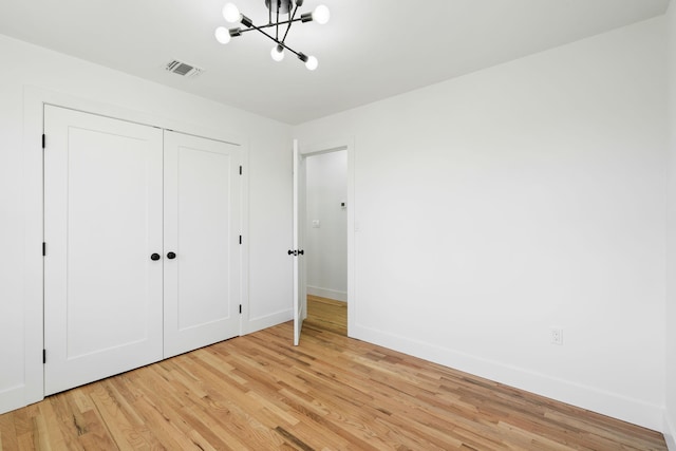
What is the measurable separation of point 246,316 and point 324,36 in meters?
2.94

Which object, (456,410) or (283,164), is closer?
(456,410)

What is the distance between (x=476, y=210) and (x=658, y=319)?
130 cm

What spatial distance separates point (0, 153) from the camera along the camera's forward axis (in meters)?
2.08

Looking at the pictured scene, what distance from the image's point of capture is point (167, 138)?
2.89m

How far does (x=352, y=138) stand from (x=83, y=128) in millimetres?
2436

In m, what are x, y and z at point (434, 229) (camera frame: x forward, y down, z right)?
(2.85, 0.04, 0.91)

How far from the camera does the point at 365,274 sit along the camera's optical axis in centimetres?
336

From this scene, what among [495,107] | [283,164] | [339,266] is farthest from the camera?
[339,266]

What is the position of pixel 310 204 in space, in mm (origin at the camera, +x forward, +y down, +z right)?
(5414, -378, -501)

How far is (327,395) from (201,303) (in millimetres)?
1684

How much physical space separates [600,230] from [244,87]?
3.14 m

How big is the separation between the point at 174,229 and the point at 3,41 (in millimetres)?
1726

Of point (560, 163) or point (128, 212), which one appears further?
point (128, 212)

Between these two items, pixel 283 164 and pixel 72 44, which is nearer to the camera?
pixel 72 44

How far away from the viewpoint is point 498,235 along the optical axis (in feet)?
8.20

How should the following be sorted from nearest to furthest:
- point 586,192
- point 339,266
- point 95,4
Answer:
point 95,4
point 586,192
point 339,266

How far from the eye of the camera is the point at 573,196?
7.14ft

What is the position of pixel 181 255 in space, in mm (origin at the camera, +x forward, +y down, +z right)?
(3016, 295, -1565)

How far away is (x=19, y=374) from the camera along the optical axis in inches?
84.5

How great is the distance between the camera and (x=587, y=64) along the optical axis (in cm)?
212

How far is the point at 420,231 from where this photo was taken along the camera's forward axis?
294cm

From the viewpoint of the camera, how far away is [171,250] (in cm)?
295
